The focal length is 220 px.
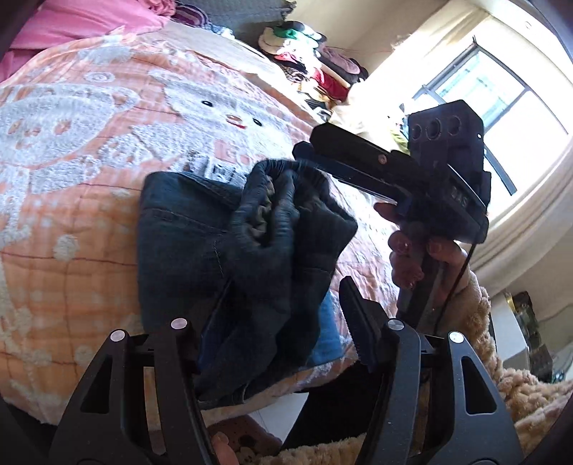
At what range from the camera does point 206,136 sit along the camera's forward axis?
11.31 inches

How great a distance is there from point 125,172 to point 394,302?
0.44 meters

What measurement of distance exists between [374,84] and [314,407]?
2324 mm

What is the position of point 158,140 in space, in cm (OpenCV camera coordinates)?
(-15.7, -11.0, 22.6)

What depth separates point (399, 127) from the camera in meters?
1.74

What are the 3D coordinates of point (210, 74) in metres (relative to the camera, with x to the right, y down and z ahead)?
(-0.188, -0.388, 0.433)

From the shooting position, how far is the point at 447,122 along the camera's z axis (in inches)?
5.23

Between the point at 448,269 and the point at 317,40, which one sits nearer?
the point at 448,269

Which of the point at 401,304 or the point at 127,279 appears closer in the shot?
the point at 127,279

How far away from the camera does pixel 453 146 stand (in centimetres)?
13.1

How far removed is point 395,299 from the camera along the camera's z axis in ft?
1.15

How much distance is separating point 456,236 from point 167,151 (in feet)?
1.00

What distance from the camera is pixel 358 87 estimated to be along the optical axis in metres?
1.67

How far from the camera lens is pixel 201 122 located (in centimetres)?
29.7

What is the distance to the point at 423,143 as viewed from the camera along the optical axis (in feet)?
0.56

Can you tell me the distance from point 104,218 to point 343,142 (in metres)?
0.19

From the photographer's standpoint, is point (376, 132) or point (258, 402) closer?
point (258, 402)

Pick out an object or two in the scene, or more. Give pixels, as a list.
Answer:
- window (484,93)
- elastic waistband (283,186)
- orange bear blanket (90,142)
